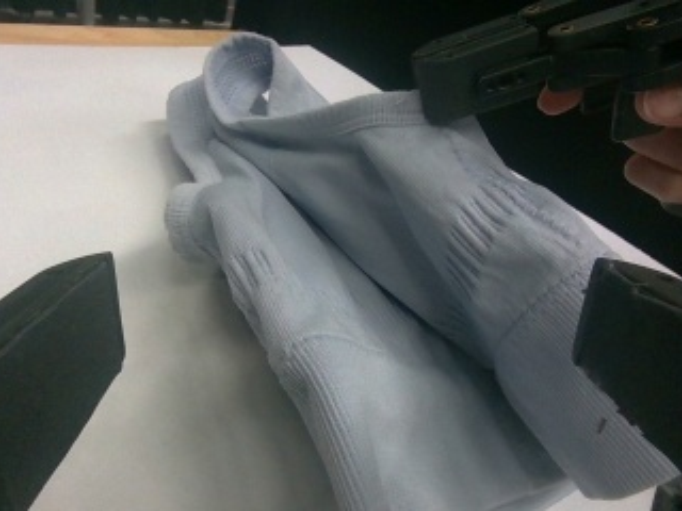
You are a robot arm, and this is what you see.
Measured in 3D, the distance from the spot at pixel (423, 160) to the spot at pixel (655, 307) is 4.4 inches.
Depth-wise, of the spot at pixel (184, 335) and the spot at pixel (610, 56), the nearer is the spot at pixel (610, 56).
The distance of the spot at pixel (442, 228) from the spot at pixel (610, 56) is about 2.9 inches.
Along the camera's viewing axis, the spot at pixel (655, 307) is 2.9 inches out.
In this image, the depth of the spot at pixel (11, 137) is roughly 10.2 inches.
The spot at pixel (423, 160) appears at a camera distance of 7.0 inches.
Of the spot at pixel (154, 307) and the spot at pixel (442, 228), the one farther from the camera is the spot at pixel (154, 307).
